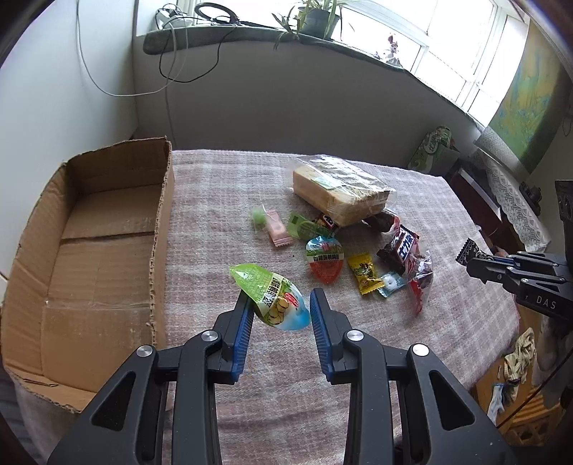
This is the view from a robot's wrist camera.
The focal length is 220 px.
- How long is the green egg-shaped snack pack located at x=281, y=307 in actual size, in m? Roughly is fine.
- It measures roughly 0.04m.
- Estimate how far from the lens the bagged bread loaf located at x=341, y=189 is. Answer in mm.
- Approximately 211mm.
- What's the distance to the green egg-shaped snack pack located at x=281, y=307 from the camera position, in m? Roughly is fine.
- 0.10m from the camera.
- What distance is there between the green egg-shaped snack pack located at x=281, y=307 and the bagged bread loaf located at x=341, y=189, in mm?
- It's about 147mm.
